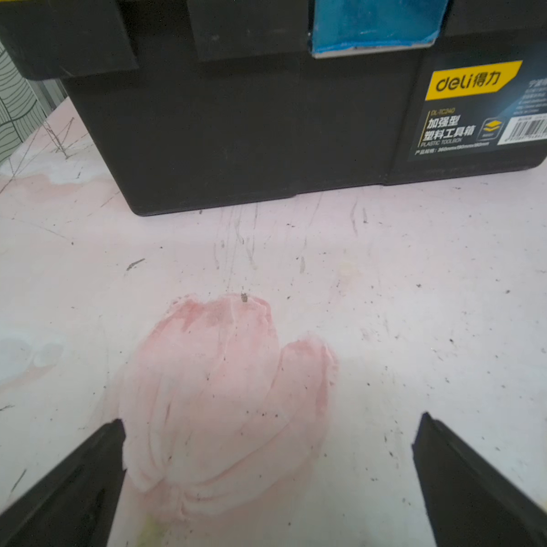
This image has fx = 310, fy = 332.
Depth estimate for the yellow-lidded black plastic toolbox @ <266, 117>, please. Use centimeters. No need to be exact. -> about 19cm
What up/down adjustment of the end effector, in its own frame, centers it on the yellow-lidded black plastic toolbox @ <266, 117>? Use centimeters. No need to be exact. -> 8cm up
